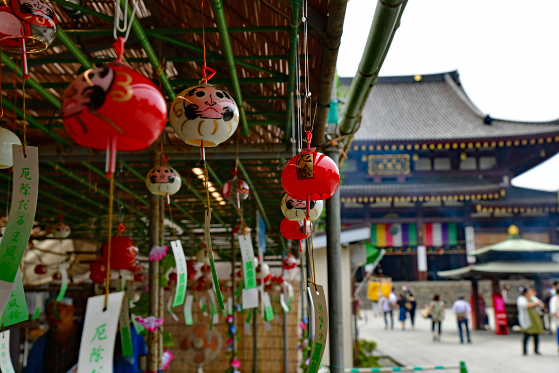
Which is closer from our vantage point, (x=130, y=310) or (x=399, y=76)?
(x=130, y=310)

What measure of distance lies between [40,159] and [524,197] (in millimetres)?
21084

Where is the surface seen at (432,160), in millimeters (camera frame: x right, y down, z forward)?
(7831, -1317, 22438)

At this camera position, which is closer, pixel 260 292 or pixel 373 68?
pixel 373 68

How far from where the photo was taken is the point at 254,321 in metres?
9.16

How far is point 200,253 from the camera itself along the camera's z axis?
8.91 meters

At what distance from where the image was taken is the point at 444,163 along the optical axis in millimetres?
22281

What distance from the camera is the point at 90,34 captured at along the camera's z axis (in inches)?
135

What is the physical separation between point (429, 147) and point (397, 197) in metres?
3.18

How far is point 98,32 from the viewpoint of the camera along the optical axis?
10.8 feet

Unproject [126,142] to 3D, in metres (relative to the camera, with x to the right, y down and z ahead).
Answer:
(-0.49, -0.14, 1.41)

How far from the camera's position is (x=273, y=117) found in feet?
15.8

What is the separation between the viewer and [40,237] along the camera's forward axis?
10078 mm

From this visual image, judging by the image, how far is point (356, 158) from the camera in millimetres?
22078

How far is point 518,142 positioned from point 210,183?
18373mm

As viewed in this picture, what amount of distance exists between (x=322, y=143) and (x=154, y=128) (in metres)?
2.94

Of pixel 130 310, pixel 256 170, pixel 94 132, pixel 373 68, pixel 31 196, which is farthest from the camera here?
pixel 256 170

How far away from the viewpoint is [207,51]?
3.83m

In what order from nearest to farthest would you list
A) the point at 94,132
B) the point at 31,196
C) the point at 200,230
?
the point at 94,132
the point at 31,196
the point at 200,230

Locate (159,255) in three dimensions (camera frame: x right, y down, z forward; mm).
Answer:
(-1264, 726, 4613)

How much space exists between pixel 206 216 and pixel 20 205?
3.06 ft

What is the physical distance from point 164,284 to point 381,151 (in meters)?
17.7
